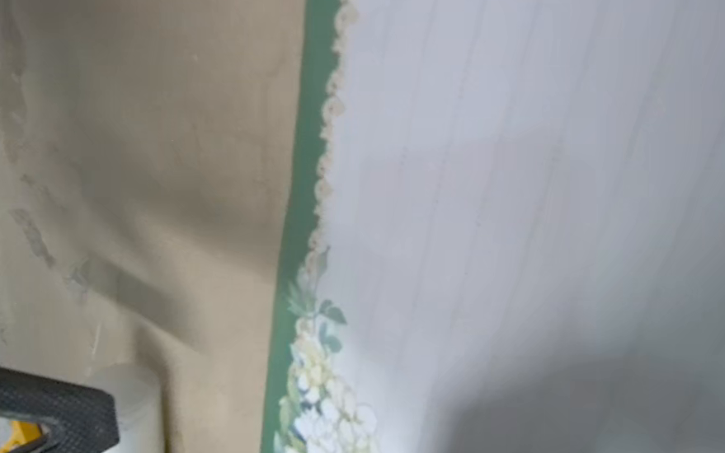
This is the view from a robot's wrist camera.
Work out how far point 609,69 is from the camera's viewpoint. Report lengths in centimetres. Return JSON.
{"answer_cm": 7.4}

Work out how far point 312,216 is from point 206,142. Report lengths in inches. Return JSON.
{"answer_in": 1.5}

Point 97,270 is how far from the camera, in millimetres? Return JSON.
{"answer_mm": 204}

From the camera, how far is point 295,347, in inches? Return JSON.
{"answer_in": 5.4}

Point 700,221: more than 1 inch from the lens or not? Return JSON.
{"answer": true}

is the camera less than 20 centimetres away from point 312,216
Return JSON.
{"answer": true}

